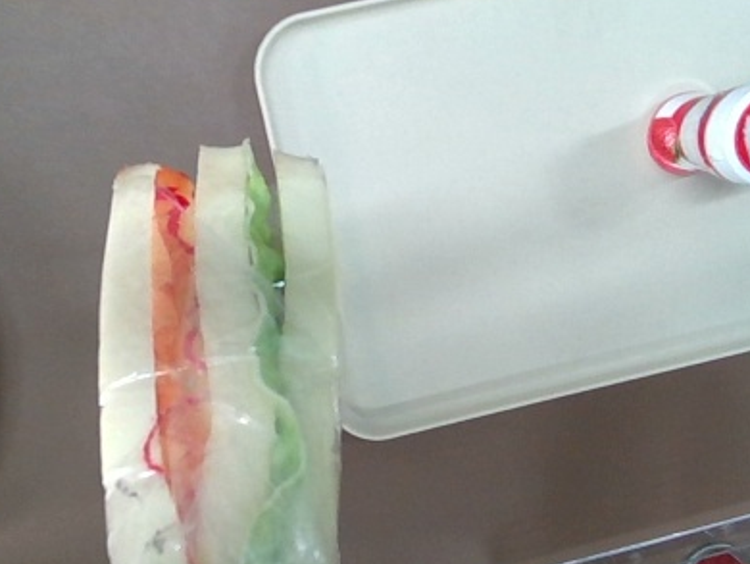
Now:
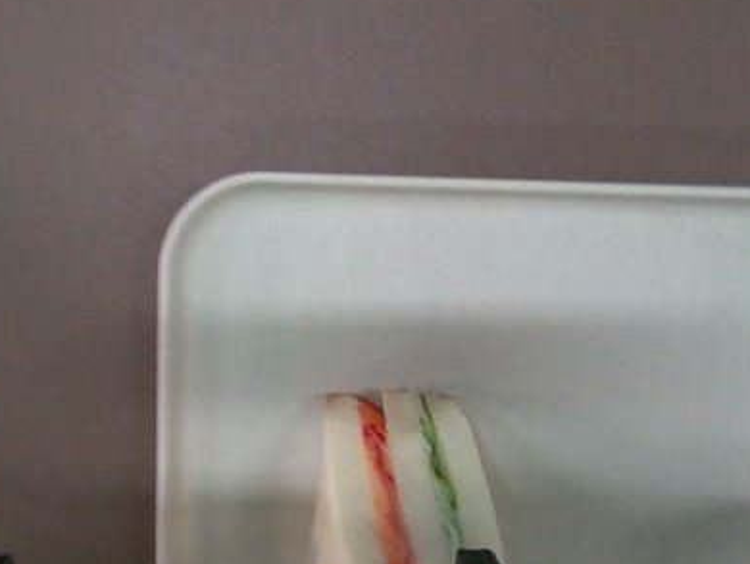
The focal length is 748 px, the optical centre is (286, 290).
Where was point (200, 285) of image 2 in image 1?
[277, 91]
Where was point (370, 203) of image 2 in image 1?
[361, 18]
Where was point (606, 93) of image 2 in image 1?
out of view
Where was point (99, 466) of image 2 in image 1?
hidden
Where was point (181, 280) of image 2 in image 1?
[266, 90]
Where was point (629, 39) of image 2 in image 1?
out of view
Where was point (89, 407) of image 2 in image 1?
hidden
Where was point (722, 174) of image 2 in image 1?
out of view
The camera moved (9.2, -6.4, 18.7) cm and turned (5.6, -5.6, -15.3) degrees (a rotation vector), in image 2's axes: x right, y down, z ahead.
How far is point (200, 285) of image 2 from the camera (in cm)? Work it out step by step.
Match in image 1: (277, 91)
Lens distortion: small
With the camera's turn undone = (277, 91) rotated by (-5.6, 5.6, 15.3) degrees = (391, 180)
Shift in x = 391 - 200 = 191 px
Pixels from centre = 391 - 286 = 105 px
Depth = (focal length × move right - pixels from centre × move ahead) / shift = (748 × 9.2 - 105 × 18.7) / 191 = (6881.6 - 1963.5) / 191 = 4918.1 / 191 = 25.7 cm
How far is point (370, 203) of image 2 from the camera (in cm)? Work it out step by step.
Match in image 1: (361, 18)
Lens distortion: small
With the camera's turn undone = (361, 18) rotated by (-5.6, 5.6, 15.3) degrees = (491, 132)
Shift in x = 491 - 370 = 121 px
Pixels from centre = 491 - 286 = 205 px
Depth = (focal length × move right - pixels from centre × move ahead) / shift = (748 × 9.2 - 205 × 18.7) / 121 = (6881.6 - 3833.5) / 121 = 3048.1 / 121 = 25.2 cm
